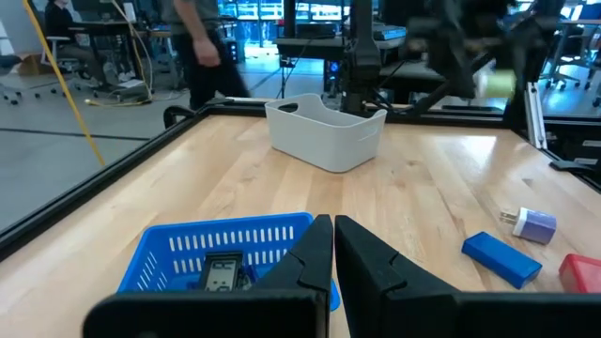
how far away is the point at column 244, row 32 from the camera in this shot
Answer: 4.69 m, roughly.
Please give distance of the point at column 170, row 72 from the point at column 35, row 141.
Answer: It comes to 2.18 m.
Depth to the point at column 23, row 68, please.
Answer: It's 4.39 m away.
Where along the depth axis is the point at column 35, row 141, counting from the camera?
Answer: Roughly 2.84 m.
Measure the straight-line distance from the point at column 31, row 271 to the point at column 564, row 93.
Answer: That's roughly 5.12 m.
When you look at this photo, can you tell me which of the two, the point at column 137, row 125 or the point at column 31, row 271, is positioned farther away from the camera that took it?
Answer: The point at column 137, row 125 is deeper.
camera to the point at column 170, row 72 distance pls
Answer: Around 4.57 m.
Give me the depth of the point at column 564, row 93.
Answer: Looks like 3.79 m.
